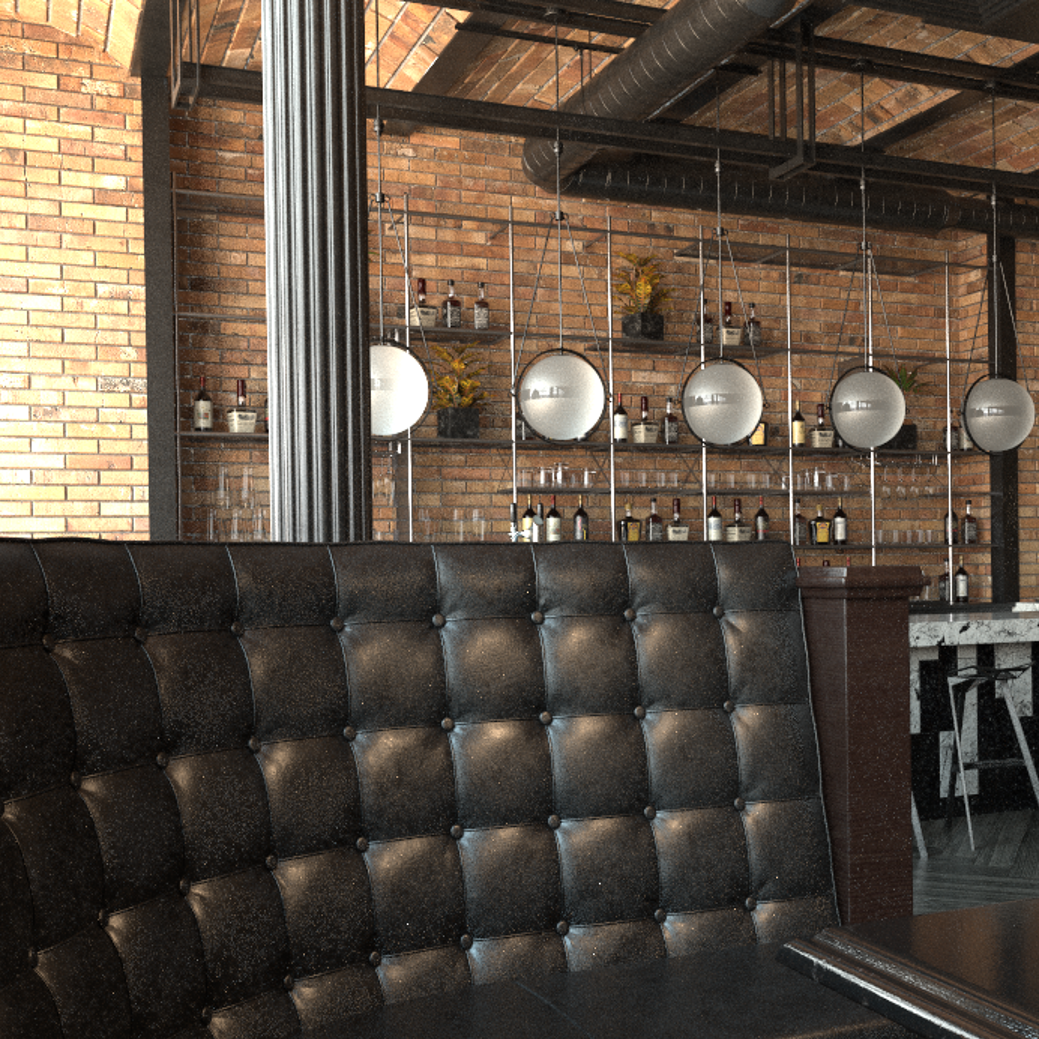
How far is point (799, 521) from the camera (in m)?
7.87
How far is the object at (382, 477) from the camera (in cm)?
697.3
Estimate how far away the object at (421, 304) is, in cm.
698.6
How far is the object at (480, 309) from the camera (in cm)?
711.6
